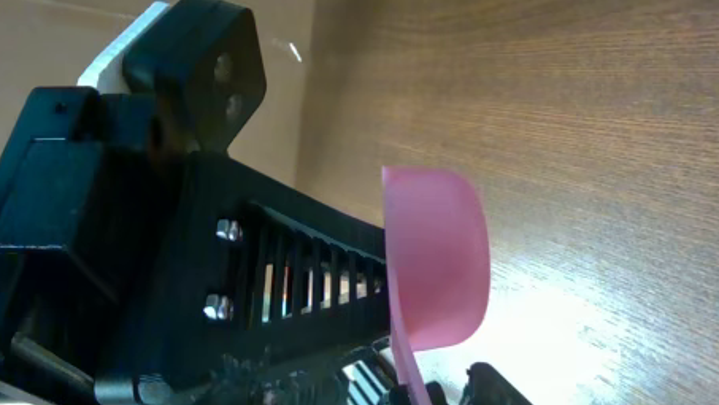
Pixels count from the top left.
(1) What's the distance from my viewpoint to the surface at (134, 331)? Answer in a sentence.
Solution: The surface at (134, 331) sits 11.7 cm from the camera.
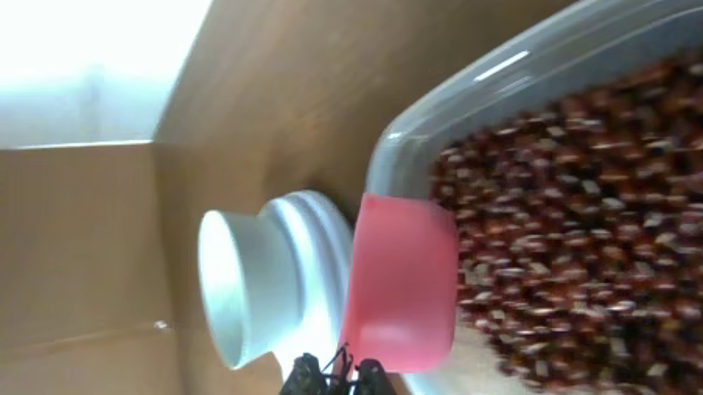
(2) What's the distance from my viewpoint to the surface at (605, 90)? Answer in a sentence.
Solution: The surface at (605, 90) sits 14.2 cm from the camera.
